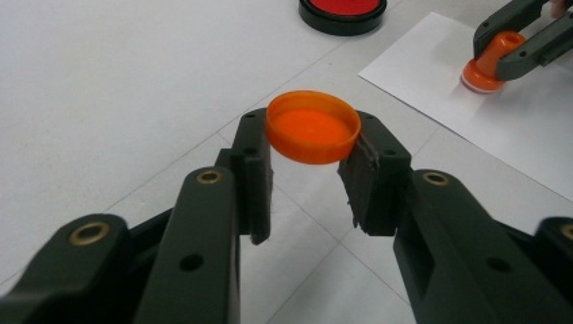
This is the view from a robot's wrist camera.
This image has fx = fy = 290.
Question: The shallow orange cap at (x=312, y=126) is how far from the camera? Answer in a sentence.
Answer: From the look of it, the shallow orange cap at (x=312, y=126) is 8.7 cm from the camera.

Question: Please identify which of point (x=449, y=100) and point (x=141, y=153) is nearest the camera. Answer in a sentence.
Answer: Of the two, point (x=449, y=100) and point (x=141, y=153), the one nearest the camera is point (x=141, y=153).

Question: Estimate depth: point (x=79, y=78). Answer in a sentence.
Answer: Point (x=79, y=78) sits 19.2 cm from the camera.

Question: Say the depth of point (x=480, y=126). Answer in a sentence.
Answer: Point (x=480, y=126) lies at roughly 17.8 cm from the camera.

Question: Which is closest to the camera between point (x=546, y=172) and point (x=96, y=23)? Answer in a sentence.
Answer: Measured from the camera, the closer of point (x=546, y=172) and point (x=96, y=23) is point (x=546, y=172).

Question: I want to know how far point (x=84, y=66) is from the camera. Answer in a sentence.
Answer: Point (x=84, y=66) lies at roughly 19.9 cm from the camera.

